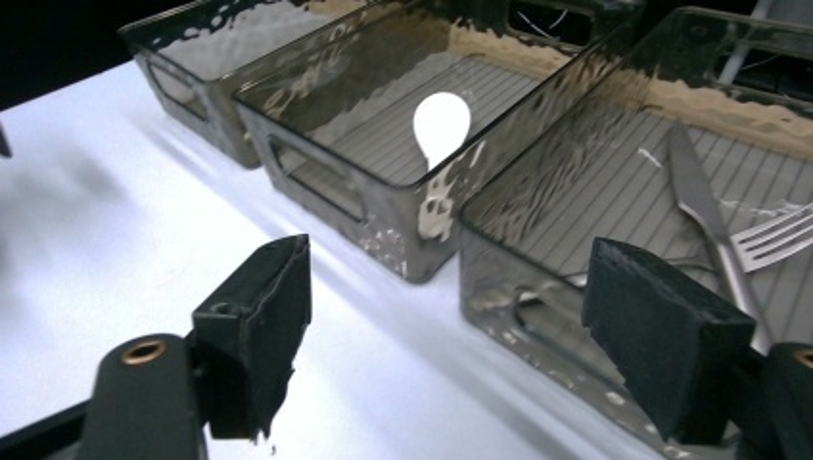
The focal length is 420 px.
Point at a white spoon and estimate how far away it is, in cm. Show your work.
Location: (441, 119)
Edge pixels: (417, 137), (471, 116)
Span in pixels = √((471 - 417)² + (137 - 116)²) = 58 px
Real span ≈ 4.3 cm
Depth = focal length · real span / span in pixels = 420 · 4.3 / 58 = 31.1 cm
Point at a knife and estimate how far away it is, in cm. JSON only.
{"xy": [689, 183], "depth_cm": 26.6}
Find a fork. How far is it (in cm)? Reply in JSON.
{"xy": [769, 242], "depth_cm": 23.2}
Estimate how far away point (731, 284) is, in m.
0.21
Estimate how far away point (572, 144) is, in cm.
24.4
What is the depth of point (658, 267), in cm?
8.3
